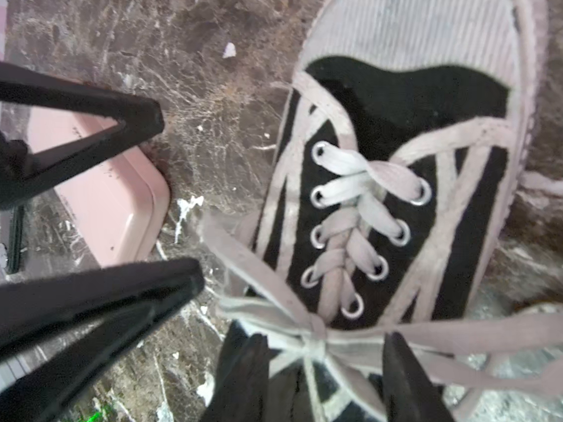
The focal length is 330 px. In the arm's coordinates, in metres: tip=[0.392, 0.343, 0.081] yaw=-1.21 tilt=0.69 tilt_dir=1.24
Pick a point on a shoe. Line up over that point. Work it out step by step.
Shoe: pixel (361, 256)
Spot straight below the gripper: (339, 335)
Gap right in the picture ~ 0.000 m
Gap up in the picture ~ 0.019 m
Picture right, in the arm's axes = (cos(yaw), sin(yaw)) = (cos(-1.21), sin(-1.21)) = (0.353, -0.936)
Picture up, in the arm's axes = (-sin(yaw), cos(yaw)) = (0.936, 0.353)
Move = gap right * picture right + gap up * picture up = 0.000 * (0.353, -0.936) + 0.019 * (0.936, 0.353) = (0.018, 0.007) m
New position = tip + move = (0.392, 0.343) + (0.018, 0.007) = (0.410, 0.350) m
Distance to move = sqrt(0.018**2 + 0.007**2) = 0.019 m
Lined up already (within 0.02 m)? 0.019 < 0.02, so yes
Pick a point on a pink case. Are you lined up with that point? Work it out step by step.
Pink case: pixel (116, 199)
Spot straight below the gripper: (339, 335)
Gap right in the picture ~ -0.187 m
Gap up in the picture ~ 0.021 m
Picture right, in the arm's axes = (cos(yaw), sin(yaw)) = (cos(-1.21), sin(-1.21)) = (0.353, -0.936)
Picture up, in the arm's axes = (-sin(yaw), cos(yaw)) = (0.936, 0.353)
Move = gap right * picture right + gap up * picture up = -0.187 * (0.353, -0.936) + 0.021 * (0.936, 0.353) = (-0.046, 0.182) m
New position = tip + move = (0.392, 0.343) + (-0.046, 0.182) = (0.346, 0.525) m
Distance to move = sqrt((-0.046)**2 + 0.182**2) = 0.188 m
Lined up (within 0.02 m)? 0.188 >= 0.02, so no
